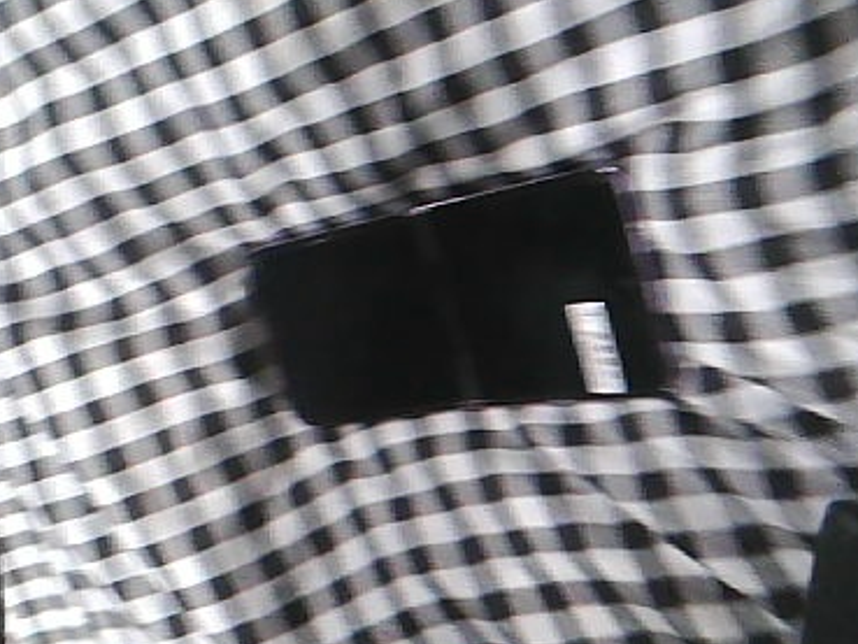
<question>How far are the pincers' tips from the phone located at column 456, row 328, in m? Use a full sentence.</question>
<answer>The separation between the fingertips and the phone located at column 456, row 328 measures 0.281 meters.</answer>
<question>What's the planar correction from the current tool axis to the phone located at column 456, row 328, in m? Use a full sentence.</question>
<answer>The sideways and vertical offset from the gripper's axis to the phone located at column 456, row 328 is 0.017 meters right and 0.081 meters down.</answer>
